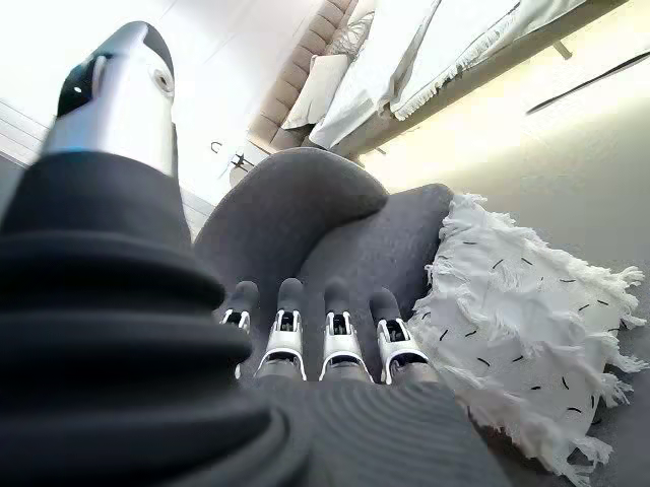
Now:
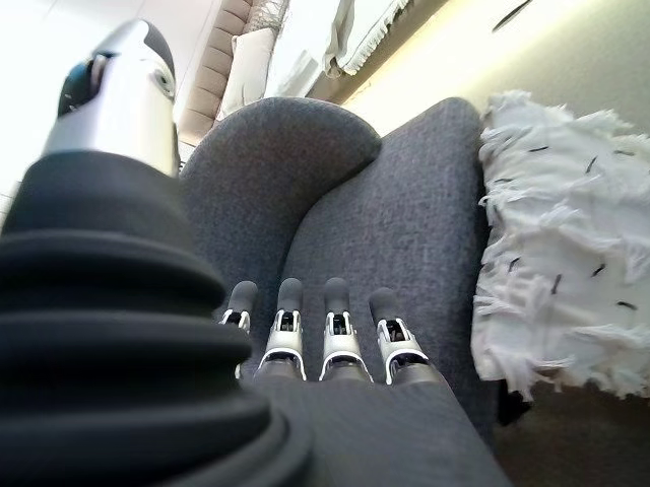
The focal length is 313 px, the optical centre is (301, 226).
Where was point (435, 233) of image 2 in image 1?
[392, 281]
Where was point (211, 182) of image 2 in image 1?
[258, 196]
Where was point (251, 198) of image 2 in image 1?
[284, 214]
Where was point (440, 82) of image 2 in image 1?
[474, 145]
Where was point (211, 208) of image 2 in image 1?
[253, 215]
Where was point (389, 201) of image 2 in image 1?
[374, 248]
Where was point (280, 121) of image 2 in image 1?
[315, 166]
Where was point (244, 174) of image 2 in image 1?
[282, 195]
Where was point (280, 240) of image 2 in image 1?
[300, 251]
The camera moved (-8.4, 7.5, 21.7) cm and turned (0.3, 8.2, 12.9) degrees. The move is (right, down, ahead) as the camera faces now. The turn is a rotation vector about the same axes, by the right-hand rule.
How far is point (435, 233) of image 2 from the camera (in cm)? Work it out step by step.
Match in image 1: (392, 281)
Lens distortion: small
Without the rotation = (392, 281) rotated by (-0.3, -8.2, -12.9) degrees = (355, 265)
Disparity in x = 355 − 435 = -80 px
Pixels from centre = 355 − 301 = 54 px
Depth = (focal length × move right − pixels from centre × move ahead) / disparity = (313 × (-8.4) − 54 × 21.7) / (-80) = (-2629.2 − 1171.8) / (-80) = -3801 / (-80) = 47.5 cm
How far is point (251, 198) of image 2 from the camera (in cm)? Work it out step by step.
Match in image 1: (284, 214)
Lens distortion: small
Without the rotation = (284, 214) rotated by (-0.3, -8.2, -12.9) degrees = (237, 225)
Disparity in y = 225 − 198 = 27 px
Pixels from centre = 225 − 226 = -1 px
Depth = (focal length × move down − pixels from centre × move ahead) / disparity = (313 × 7.5 − (-1) × 21.7) / 27 = (2347.5 − (-21.7)) / 27 = 2369.2 / 27 = 87.7 cm
